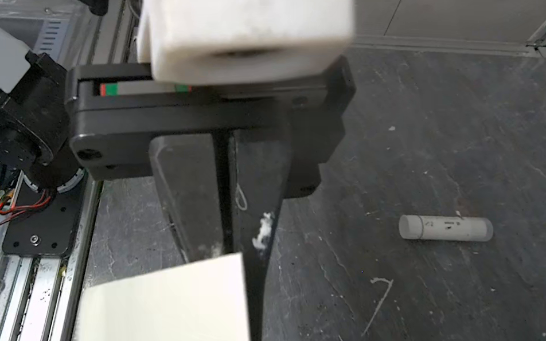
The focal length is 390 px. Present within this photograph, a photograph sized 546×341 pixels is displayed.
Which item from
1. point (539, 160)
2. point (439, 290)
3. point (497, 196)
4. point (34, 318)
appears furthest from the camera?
point (539, 160)

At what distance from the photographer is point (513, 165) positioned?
54.9 centimetres

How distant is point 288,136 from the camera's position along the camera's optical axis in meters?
0.128

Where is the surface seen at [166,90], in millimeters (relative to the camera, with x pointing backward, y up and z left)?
(-124, 25, 36)

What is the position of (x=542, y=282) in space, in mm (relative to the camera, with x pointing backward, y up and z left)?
(-470, -116, -296)

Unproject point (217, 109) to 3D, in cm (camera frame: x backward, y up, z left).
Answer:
(-12.5, 1.9, 1.9)

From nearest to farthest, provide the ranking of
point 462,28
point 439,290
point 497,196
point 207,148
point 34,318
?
point 207,148 < point 34,318 < point 439,290 < point 497,196 < point 462,28

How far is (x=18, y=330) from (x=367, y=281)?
0.363 metres

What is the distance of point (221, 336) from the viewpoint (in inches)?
3.60

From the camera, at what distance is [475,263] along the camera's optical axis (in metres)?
0.468

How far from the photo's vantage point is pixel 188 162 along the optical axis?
11.9 centimetres

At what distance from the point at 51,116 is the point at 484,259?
483 mm

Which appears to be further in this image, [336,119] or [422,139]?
[422,139]

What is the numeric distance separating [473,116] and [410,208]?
0.620 feet

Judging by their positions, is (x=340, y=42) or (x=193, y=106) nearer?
(x=340, y=42)

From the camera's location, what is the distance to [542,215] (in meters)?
0.515

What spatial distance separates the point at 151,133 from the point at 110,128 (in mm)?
13

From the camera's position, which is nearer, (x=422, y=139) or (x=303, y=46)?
(x=303, y=46)

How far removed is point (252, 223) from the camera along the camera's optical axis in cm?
11.9

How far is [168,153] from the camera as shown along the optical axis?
0.118m

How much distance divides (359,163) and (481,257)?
0.551 ft

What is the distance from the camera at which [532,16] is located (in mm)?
712

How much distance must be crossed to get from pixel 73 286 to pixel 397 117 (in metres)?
0.458
